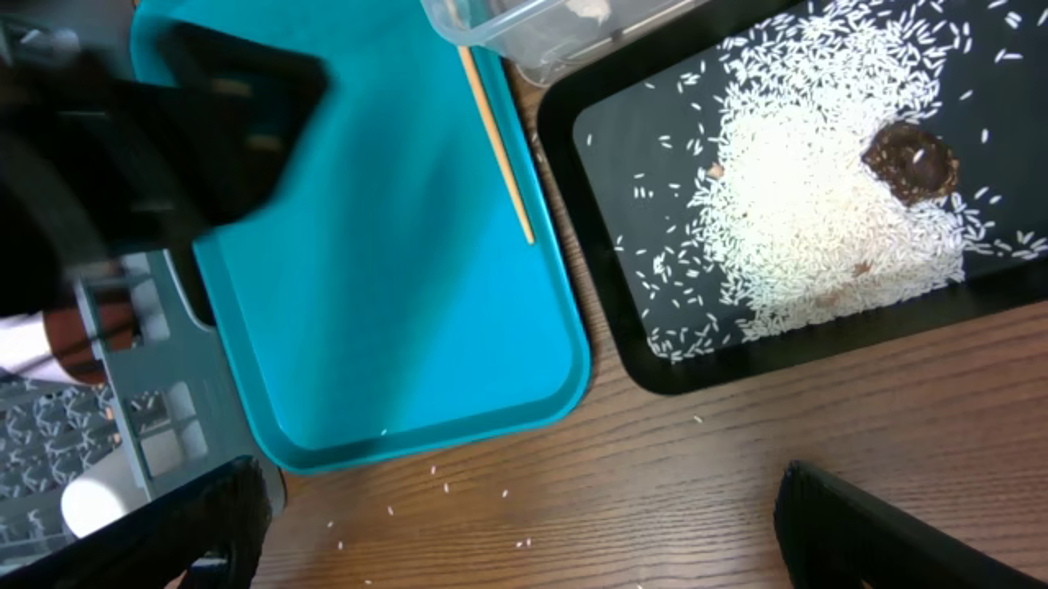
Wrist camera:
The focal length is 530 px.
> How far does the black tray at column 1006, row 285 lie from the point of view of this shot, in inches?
The black tray at column 1006, row 285 sits about 10.1 in away.
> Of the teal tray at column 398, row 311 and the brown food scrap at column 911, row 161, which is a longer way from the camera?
The teal tray is the more distant one.
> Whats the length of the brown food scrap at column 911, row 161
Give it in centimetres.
It's 4.4 cm long.
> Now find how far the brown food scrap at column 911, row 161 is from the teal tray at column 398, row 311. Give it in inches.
12.7 in
